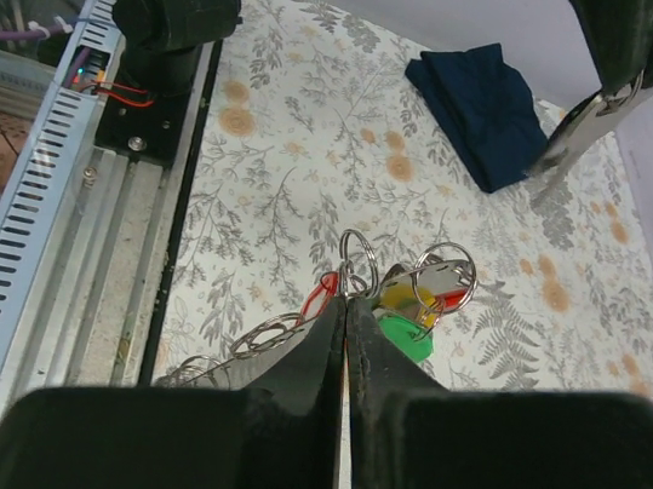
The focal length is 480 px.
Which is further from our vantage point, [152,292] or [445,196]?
[445,196]

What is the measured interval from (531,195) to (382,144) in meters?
0.244

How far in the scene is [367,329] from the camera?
0.112m

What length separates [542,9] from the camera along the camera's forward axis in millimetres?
714

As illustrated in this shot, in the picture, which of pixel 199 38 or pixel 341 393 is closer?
pixel 341 393

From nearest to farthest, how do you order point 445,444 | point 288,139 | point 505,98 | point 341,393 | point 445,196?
point 445,444 → point 341,393 → point 288,139 → point 445,196 → point 505,98

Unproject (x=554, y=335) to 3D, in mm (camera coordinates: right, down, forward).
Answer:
(283, 113, 571)

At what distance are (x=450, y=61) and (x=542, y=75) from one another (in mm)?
270

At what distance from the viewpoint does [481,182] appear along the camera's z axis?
24.52 inches

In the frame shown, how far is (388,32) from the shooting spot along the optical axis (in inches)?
27.02

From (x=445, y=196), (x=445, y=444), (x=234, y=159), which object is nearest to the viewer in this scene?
(x=445, y=444)

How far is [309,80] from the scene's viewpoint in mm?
580

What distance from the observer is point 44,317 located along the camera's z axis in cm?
36.6

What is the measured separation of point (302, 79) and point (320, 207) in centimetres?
17.6

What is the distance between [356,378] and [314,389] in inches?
0.50

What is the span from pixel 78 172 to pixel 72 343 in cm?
15.0

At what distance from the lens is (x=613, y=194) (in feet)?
2.486

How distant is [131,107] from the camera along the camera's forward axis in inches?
18.08

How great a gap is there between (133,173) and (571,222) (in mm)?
588

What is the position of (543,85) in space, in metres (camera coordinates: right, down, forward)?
(0.398, -0.293, 0.847)

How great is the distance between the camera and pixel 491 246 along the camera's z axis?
1.935ft

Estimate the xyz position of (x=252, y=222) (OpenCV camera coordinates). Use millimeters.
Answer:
(-72, -22, 469)

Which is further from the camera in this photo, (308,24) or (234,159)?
(308,24)
